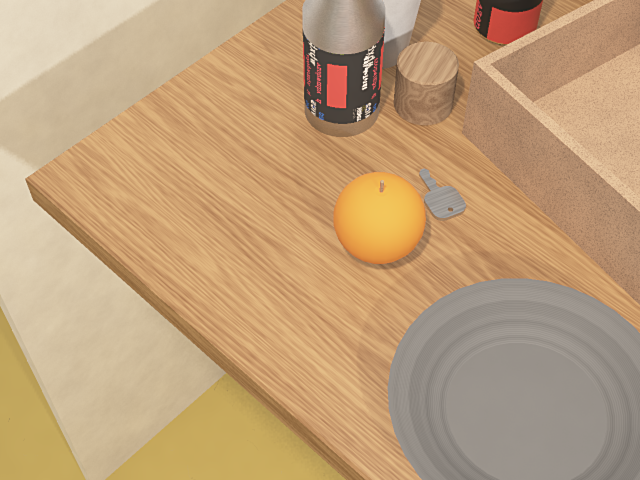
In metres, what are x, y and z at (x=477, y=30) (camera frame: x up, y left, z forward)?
(0.175, -0.131, 0.825)

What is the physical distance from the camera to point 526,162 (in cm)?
70.8

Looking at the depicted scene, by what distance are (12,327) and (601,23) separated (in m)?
0.728

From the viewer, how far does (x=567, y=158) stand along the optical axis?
2.176 ft

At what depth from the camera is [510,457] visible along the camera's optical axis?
23.74 inches

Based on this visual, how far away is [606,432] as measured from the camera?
2.009 ft

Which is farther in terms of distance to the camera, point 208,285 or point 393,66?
point 393,66

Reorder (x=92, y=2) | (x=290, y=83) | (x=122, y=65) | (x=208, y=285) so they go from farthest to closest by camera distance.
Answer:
(x=122, y=65) → (x=92, y=2) → (x=290, y=83) → (x=208, y=285)

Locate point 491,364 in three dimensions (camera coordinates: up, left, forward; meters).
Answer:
(-0.081, -0.111, 0.641)

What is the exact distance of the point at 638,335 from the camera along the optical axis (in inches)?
24.84

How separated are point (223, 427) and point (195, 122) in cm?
86.8

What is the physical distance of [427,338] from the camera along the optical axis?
2.089 feet

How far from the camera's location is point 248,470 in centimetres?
150.6

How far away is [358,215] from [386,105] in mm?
160

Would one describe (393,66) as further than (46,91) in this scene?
No

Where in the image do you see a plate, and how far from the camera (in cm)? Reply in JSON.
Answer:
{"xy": [518, 386], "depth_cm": 63.1}

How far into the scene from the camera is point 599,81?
0.793 meters

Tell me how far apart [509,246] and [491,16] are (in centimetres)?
21.0
